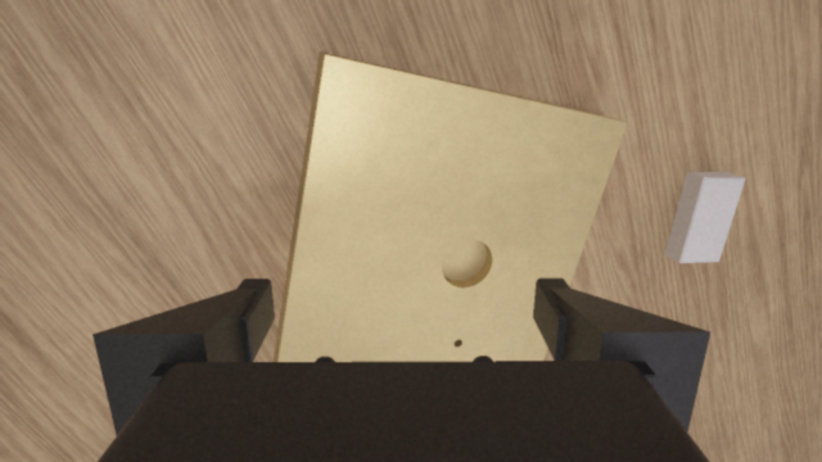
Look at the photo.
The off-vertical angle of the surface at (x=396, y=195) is 90 deg.
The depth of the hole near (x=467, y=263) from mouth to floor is 0.8 centimeters.
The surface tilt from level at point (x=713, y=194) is 0 deg.
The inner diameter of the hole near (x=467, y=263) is 2.6 centimeters.
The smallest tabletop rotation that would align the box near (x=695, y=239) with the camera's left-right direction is 86 deg.
